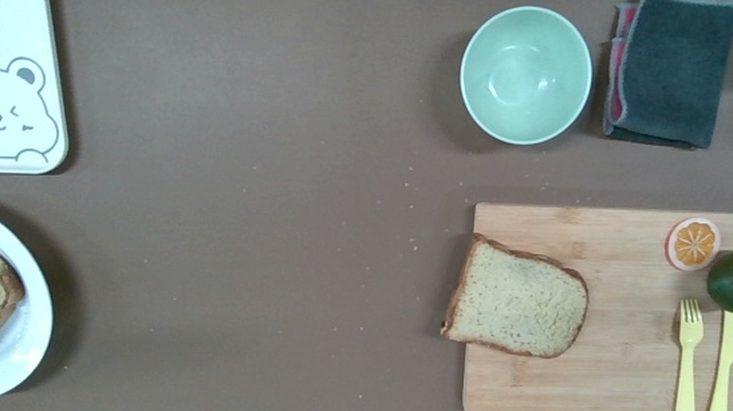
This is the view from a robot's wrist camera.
the green bowl near (x=527, y=60) measured width: 120 mm
range to the wooden cutting board near (x=619, y=368): 582 mm
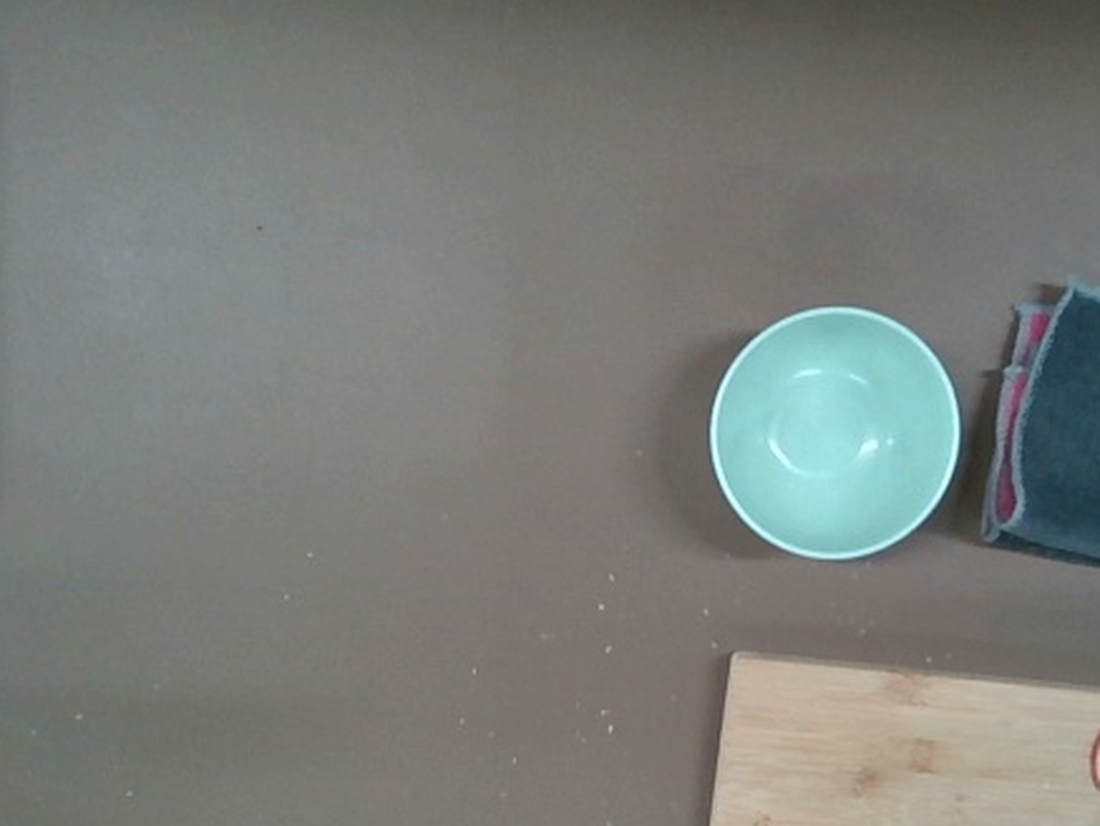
range to the wooden cutting board near (x=872, y=786): 533 mm
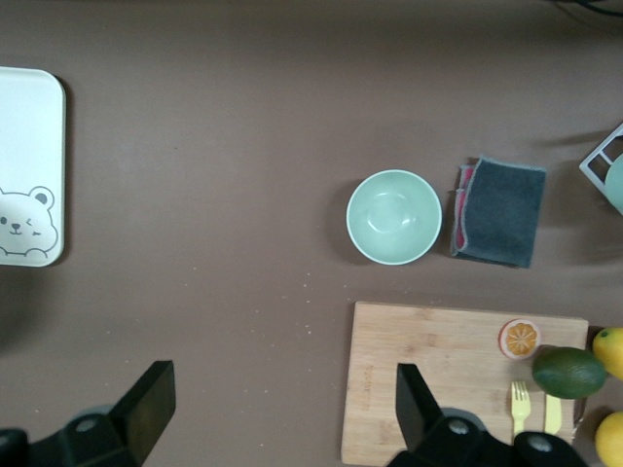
range to the wooden cutting board near (x=451, y=344): 526 mm
